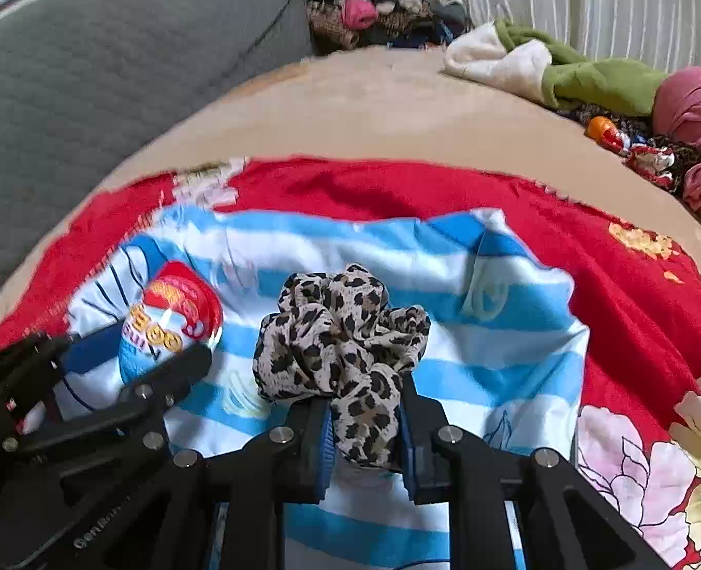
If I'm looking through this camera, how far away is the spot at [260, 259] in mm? 188 mm
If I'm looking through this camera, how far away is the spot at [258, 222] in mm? 198 mm
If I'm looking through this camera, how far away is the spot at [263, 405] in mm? 162 mm
